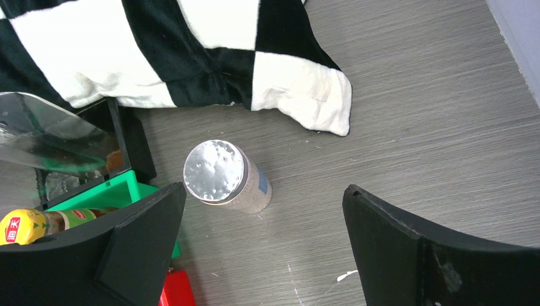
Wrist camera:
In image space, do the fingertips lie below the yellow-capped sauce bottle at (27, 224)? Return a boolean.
false
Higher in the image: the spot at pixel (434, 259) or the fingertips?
the fingertips
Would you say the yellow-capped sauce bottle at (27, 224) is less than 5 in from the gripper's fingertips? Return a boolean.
false
